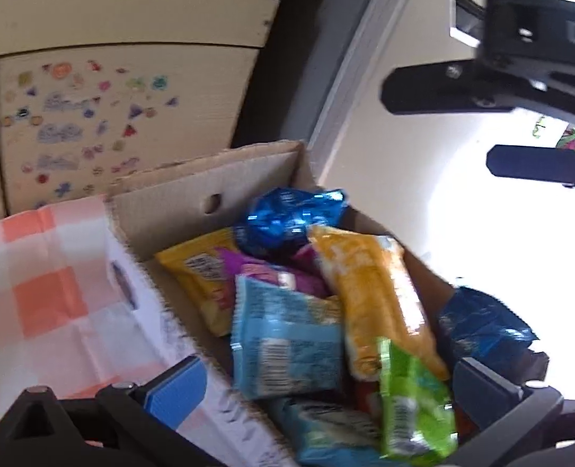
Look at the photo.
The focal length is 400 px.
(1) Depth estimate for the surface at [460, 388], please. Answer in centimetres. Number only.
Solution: 11.7
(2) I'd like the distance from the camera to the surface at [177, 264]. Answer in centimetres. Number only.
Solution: 28.9
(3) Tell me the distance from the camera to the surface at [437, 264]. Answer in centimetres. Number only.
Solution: 98.8
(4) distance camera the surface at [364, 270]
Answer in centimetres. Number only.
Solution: 25.9
